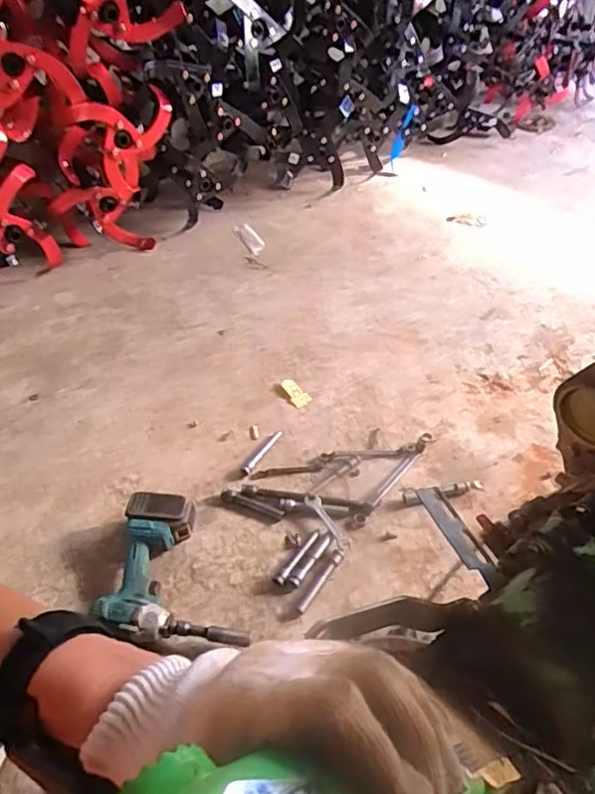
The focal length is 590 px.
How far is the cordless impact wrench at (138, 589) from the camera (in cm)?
103.0
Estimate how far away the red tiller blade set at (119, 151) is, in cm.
164.9
